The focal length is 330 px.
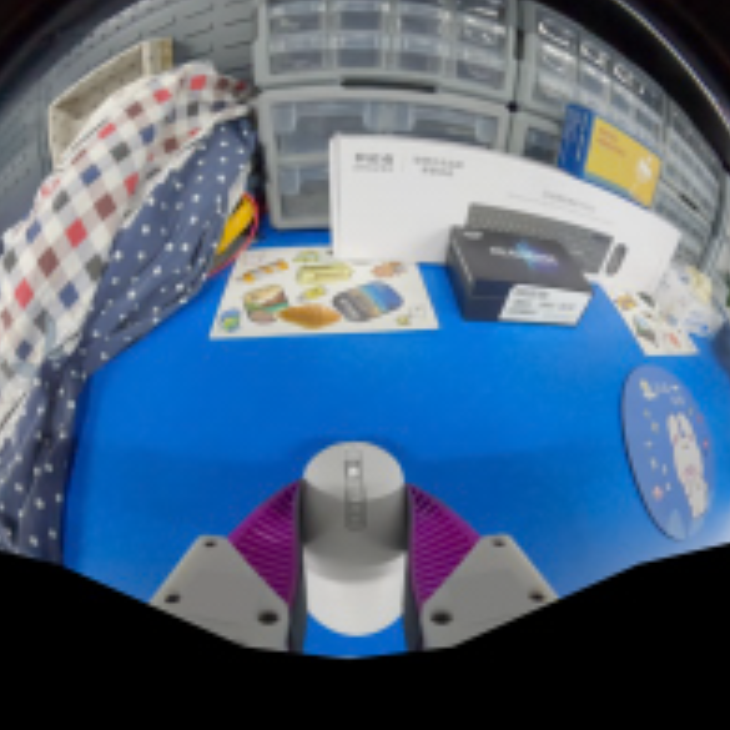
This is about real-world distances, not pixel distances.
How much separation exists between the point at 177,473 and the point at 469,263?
29.3 centimetres

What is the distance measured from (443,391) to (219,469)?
0.576ft

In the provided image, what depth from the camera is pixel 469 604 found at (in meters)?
0.066

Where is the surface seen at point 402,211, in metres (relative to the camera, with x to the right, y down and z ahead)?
(0.039, -0.154, 0.303)

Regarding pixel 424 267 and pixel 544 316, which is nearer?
pixel 544 316

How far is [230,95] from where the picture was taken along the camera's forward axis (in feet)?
0.897

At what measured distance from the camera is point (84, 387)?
0.756 feet

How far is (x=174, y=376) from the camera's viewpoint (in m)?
0.247

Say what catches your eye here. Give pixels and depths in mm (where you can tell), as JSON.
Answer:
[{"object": "blue tabletop", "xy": [492, 394], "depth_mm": 249}, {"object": "long white box", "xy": [454, 189], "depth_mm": 283}, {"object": "printed leaflet", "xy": [323, 297], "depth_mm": 311}, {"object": "plaid cloth", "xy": [99, 245], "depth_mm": 197}, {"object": "round blue-white disc", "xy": [668, 432]}, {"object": "black box", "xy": [522, 263], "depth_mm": 281}]

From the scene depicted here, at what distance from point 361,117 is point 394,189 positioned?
0.097 meters

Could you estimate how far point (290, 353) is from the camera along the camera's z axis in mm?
268

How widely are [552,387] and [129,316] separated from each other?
0.393 m

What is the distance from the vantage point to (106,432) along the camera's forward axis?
0.206m

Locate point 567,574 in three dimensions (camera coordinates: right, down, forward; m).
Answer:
(0.142, 0.145, 0.155)

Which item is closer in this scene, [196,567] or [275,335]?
[196,567]

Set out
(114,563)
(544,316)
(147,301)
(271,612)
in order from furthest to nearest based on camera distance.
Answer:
1. (544,316)
2. (147,301)
3. (114,563)
4. (271,612)

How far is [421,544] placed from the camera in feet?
0.335

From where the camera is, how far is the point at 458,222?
1.022 feet
